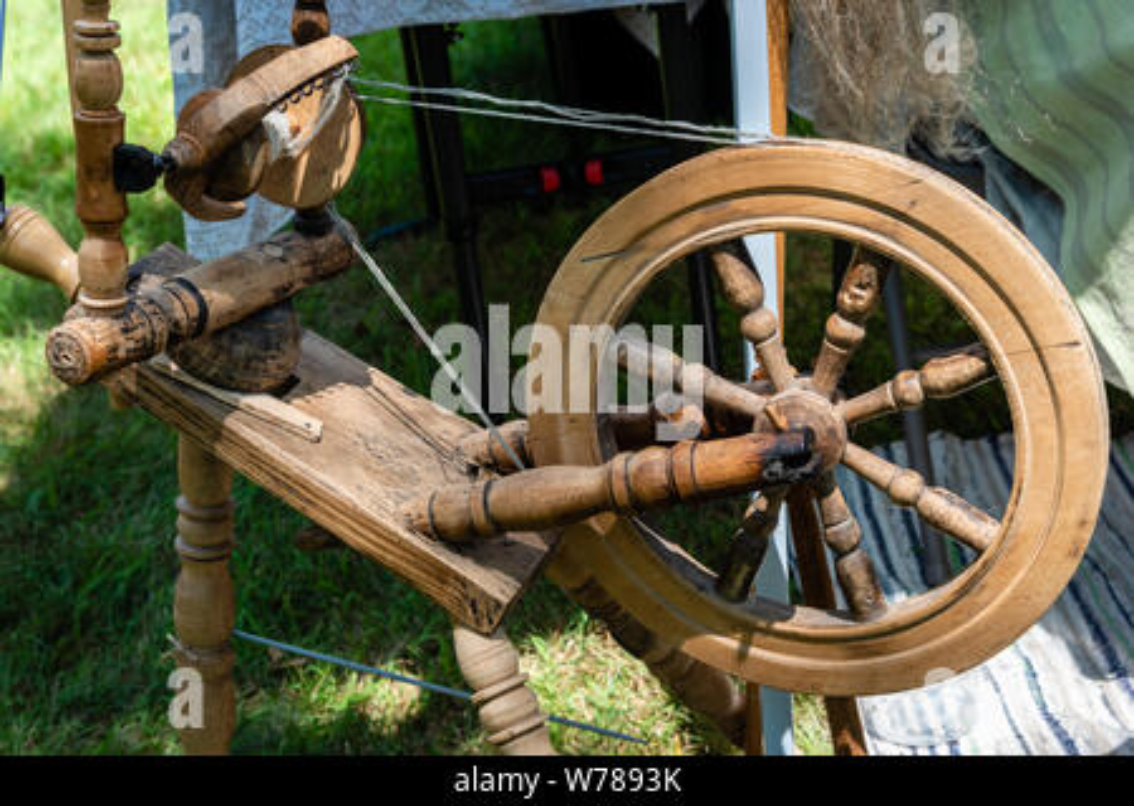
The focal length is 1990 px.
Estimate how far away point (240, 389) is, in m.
1.77
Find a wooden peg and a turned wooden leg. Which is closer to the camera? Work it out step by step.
Wooden peg: at (611, 484), depth ≈ 163.0 cm
Turned wooden leg: at (205, 593), depth ≈ 196.1 cm
Comparison: 163.0 < 196.1
Closer to the camera: wooden peg
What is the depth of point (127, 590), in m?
2.60
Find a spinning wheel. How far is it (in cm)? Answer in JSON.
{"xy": [817, 404], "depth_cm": 164.7}
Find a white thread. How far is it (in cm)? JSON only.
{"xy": [422, 331], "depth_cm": 177.0}
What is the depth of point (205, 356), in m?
1.74
